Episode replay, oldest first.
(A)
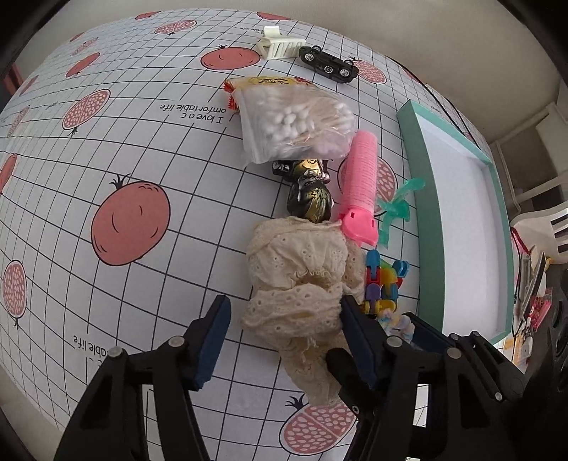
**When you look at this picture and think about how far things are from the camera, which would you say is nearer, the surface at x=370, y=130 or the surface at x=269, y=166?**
the surface at x=269, y=166

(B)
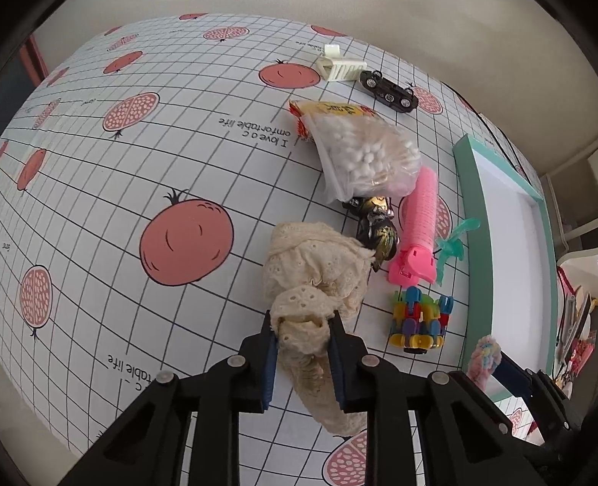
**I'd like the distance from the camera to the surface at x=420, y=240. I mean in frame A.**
~17.8 cm

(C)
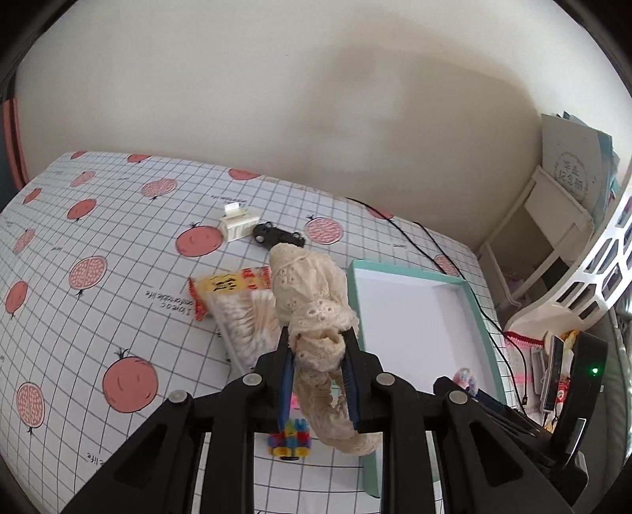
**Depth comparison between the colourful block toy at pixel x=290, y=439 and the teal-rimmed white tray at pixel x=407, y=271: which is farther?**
the teal-rimmed white tray

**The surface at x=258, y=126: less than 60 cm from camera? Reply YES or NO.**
YES

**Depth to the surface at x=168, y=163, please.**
~42.8 cm

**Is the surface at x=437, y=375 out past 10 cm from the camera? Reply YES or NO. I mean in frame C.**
YES

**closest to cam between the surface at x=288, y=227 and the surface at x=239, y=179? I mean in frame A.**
the surface at x=288, y=227

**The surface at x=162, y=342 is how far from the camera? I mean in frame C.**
~21.8 cm

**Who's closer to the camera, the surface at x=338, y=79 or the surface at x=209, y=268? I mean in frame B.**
the surface at x=209, y=268

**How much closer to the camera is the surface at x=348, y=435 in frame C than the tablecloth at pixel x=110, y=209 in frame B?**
4.3 cm

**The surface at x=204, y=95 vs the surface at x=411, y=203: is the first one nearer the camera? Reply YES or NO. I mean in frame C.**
YES

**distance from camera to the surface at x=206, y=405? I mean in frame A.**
~11.5 cm

